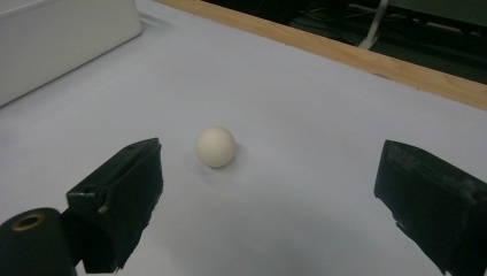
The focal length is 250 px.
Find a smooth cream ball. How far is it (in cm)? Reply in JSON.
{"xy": [215, 142], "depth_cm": 23.1}
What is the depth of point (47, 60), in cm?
32.4
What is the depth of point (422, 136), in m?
0.281
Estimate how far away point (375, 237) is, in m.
0.208
